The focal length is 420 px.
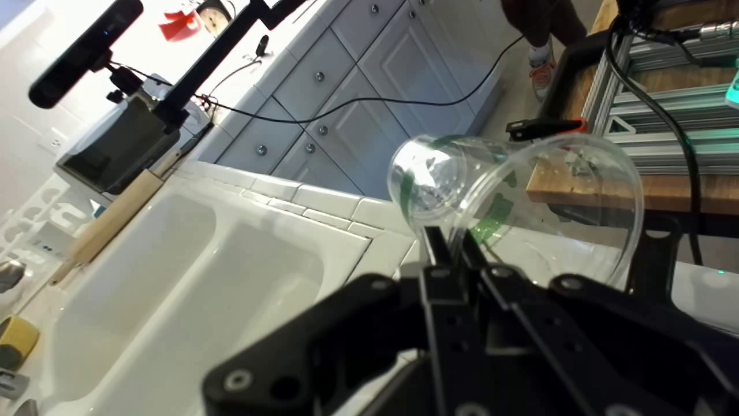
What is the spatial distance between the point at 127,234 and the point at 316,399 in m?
1.053

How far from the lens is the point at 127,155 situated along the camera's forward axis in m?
1.081

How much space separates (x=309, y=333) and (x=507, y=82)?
7.741 feet

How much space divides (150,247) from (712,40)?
1.105 meters

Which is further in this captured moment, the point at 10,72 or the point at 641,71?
the point at 10,72

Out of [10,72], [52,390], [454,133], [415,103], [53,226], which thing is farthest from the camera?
[454,133]

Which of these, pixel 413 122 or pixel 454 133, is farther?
pixel 454 133

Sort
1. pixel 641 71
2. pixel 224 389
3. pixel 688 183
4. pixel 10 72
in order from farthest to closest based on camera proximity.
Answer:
1. pixel 10 72
2. pixel 641 71
3. pixel 688 183
4. pixel 224 389

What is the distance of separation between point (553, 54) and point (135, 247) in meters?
2.119

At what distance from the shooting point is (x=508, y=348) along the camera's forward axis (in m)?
0.102

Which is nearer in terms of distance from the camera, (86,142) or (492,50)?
(86,142)

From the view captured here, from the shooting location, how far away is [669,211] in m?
0.549

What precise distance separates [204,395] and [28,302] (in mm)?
1307

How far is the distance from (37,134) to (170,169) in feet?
1.861

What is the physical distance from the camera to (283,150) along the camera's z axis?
1.274 m

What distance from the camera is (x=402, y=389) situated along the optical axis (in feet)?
0.281

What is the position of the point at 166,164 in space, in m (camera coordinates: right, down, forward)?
(-0.520, -0.113, 1.075)

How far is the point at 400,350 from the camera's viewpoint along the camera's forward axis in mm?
125

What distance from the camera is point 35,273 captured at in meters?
1.118

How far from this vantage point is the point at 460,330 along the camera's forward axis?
94mm

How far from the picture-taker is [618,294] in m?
0.115

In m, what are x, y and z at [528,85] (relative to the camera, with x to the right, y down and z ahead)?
(0.788, -0.617, 2.125)

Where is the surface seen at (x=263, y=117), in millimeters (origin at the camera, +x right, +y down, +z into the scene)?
(-307, -260, 1207)
